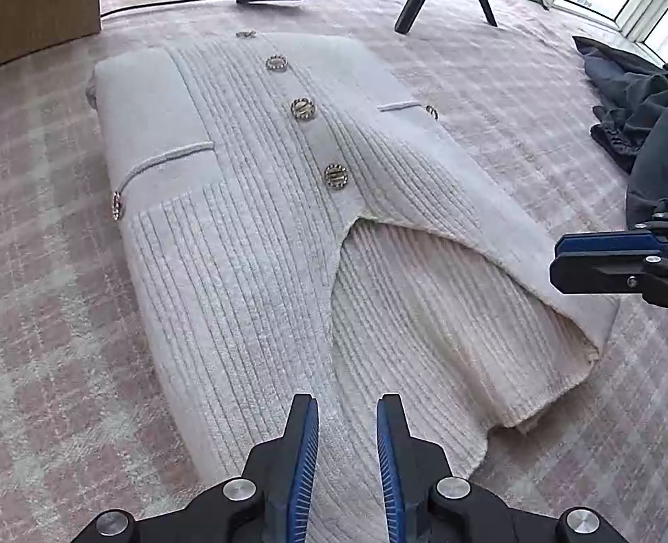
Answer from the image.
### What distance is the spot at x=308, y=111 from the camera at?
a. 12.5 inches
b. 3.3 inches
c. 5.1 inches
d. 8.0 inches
d. 8.0 inches

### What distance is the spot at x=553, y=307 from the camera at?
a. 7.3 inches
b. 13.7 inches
a. 7.3 inches

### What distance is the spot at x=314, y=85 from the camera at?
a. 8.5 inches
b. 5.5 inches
a. 8.5 inches

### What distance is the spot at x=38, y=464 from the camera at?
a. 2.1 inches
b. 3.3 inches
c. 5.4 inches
c. 5.4 inches

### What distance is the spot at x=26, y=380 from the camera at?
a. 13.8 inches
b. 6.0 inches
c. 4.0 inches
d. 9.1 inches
b. 6.0 inches

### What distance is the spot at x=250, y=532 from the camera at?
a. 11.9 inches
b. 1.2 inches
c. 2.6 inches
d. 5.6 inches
c. 2.6 inches

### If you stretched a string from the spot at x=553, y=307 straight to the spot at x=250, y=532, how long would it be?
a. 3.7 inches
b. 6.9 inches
b. 6.9 inches

